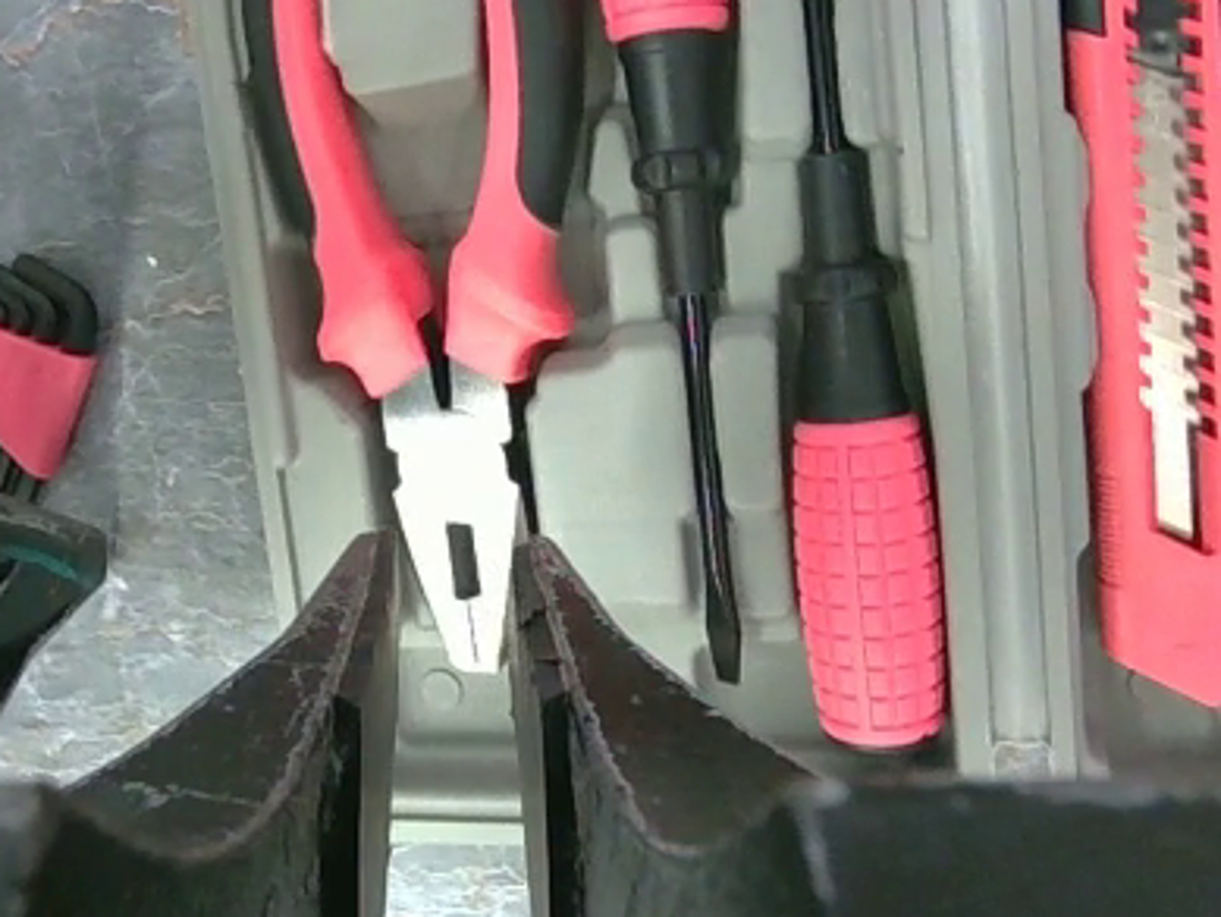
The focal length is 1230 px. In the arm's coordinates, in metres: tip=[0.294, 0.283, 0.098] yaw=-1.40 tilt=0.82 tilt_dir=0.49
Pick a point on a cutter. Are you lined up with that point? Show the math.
Cutter: pixel (1162, 199)
Going straight down, the gripper lands at: (573, 481)
Offset right in the picture ≈ 0.089 m
Offset up in the picture ≈ 0.046 m
Picture right, in the arm's axes = (cos(yaw), sin(yaw)) = (cos(-1.40), sin(-1.40)) = (0.170, -0.985)
Picture up, in the arm's axes = (-sin(yaw), cos(yaw)) = (0.985, 0.170)
Move = offset right · picture right + offset up · picture up = 0.089 · (0.170, -0.985) + 0.046 · (0.985, 0.170) = (0.060, -0.080) m
New position = tip + move = (0.294, 0.283) + (0.060, -0.080) = (0.354, 0.203) m
Distance to move = √(0.060² + (-0.080)²) = 0.100 m
Lined up (within 0.02 m)? 0.100 ≥ 0.02, so no
